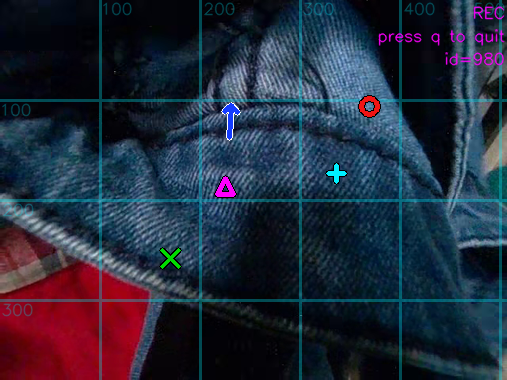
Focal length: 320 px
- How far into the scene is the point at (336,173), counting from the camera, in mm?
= 55
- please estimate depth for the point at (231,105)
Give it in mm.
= 64
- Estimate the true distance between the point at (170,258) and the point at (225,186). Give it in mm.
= 16
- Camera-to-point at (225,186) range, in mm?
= 60
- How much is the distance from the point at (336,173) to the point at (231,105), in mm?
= 25
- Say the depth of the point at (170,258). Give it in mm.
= 55
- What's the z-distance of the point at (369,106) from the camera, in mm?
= 60
